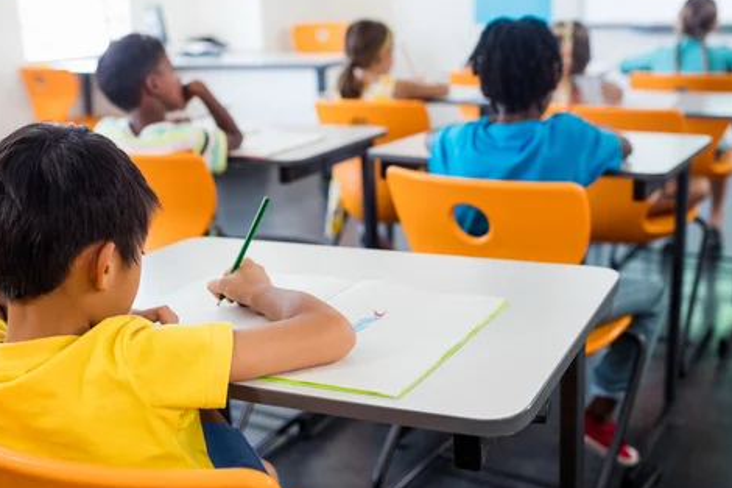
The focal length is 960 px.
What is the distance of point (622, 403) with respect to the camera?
2233 mm

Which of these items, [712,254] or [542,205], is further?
[712,254]

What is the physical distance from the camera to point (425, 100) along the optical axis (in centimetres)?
384

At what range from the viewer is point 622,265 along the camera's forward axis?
3872mm

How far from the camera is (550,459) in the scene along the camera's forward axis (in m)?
2.37

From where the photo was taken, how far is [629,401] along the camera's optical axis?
2.10 m

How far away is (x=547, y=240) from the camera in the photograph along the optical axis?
1811mm

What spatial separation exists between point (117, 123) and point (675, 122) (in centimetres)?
166

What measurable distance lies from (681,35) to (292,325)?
3746 mm

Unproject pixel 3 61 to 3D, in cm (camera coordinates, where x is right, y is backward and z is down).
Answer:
(-225, -600, -113)

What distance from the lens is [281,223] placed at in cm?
489

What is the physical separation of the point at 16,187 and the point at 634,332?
59.2 inches

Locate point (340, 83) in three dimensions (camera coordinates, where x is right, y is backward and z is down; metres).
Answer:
(-0.10, -3.79, -0.63)

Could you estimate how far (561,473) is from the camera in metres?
1.31

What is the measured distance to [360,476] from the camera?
92.0 inches

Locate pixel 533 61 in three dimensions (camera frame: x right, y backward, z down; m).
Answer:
(0.38, -2.17, -0.41)

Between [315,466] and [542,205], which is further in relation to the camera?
[315,466]

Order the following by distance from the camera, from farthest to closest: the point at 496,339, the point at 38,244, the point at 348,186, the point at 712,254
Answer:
the point at 712,254, the point at 348,186, the point at 496,339, the point at 38,244

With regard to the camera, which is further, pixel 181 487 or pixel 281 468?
pixel 281 468

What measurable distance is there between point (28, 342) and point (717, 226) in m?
3.79

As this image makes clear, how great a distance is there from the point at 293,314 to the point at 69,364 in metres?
0.30

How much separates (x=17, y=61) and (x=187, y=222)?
4.20 m

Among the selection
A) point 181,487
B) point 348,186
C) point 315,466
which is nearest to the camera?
point 181,487
